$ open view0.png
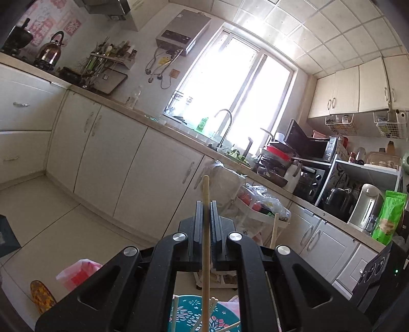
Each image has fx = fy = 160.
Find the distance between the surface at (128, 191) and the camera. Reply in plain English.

It's roughly 89.6 cm from the lens.

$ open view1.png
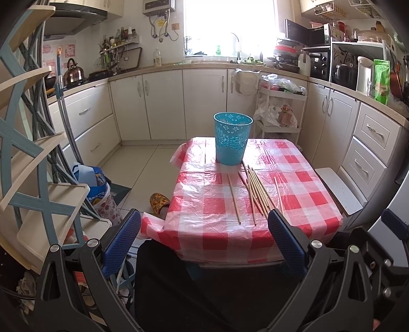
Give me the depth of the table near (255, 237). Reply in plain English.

The camera is 31.2 cm from the table near (255, 237).

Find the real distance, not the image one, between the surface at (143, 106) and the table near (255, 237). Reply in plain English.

My estimate is 139.8 cm.

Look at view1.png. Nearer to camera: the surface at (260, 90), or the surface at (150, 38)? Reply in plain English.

The surface at (260, 90) is closest.

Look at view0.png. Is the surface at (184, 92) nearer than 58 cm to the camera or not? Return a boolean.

false

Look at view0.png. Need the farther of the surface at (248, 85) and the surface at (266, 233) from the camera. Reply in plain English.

Farther: the surface at (248, 85)

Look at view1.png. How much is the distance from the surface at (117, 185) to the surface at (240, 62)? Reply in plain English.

Roughly 153.3 cm in a straight line.

